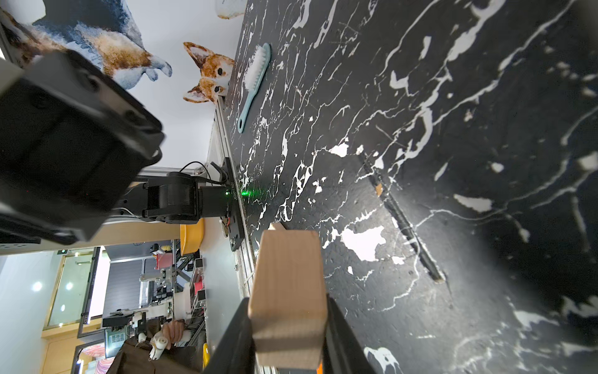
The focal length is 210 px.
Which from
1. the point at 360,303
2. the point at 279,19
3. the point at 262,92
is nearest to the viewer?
the point at 360,303

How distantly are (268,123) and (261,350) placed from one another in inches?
10.84

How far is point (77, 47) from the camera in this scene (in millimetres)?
434

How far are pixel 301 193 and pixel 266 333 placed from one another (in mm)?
166

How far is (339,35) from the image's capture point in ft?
0.606

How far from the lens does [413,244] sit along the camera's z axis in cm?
12.8

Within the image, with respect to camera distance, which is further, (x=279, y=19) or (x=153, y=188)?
(x=153, y=188)

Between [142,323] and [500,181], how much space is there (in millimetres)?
1230

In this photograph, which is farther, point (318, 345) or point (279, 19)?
point (279, 19)

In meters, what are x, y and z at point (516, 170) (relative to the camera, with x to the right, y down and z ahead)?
(0.099, -0.008, 0.091)

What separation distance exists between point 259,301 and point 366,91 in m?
0.153

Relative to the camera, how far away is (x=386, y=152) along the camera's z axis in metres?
0.144

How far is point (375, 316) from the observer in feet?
0.492

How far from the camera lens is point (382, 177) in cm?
14.7

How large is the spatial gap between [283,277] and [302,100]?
0.650ft

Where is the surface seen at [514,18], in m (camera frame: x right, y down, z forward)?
(0.099, -0.070, 0.092)

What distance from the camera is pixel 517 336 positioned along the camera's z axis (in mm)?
90

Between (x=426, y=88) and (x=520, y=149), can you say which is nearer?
(x=520, y=149)

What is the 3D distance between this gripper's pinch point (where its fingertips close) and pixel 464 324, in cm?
8.9

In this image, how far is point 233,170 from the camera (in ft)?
1.538

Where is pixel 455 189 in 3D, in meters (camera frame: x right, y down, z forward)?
(0.087, 0.000, 0.110)

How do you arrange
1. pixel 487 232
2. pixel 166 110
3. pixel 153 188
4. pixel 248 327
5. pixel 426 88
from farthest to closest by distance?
pixel 166 110, pixel 153 188, pixel 426 88, pixel 487 232, pixel 248 327

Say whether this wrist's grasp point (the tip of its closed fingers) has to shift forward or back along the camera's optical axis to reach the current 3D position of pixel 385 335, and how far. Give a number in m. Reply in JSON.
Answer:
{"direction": "forward", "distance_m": 0.049}

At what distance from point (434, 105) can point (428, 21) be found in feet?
0.155

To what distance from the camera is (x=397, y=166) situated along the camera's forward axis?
0.451 ft

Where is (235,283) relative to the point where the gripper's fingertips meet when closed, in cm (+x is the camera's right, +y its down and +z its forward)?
(-11.6, 13.4, 34.7)

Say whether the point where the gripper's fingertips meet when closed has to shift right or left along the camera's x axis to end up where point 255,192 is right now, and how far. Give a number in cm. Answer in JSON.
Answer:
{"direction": "left", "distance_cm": 5.9}
